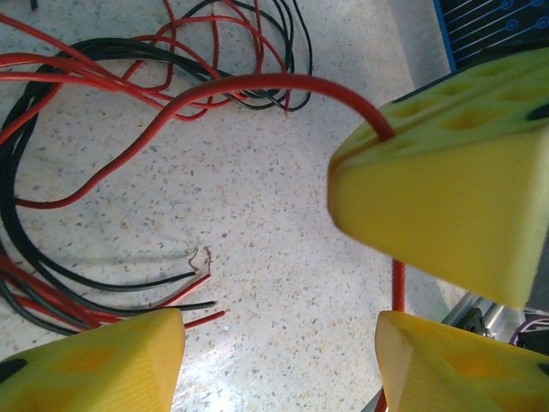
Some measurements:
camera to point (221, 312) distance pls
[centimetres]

Around 22.2 centimetres.

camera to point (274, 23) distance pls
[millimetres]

I'd estimate 302 millimetres.

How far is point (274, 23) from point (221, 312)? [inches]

That's roughly 9.9 inches.

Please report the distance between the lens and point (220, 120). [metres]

0.247 metres or so.

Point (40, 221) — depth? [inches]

About 6.5 inches.

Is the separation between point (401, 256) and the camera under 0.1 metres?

yep

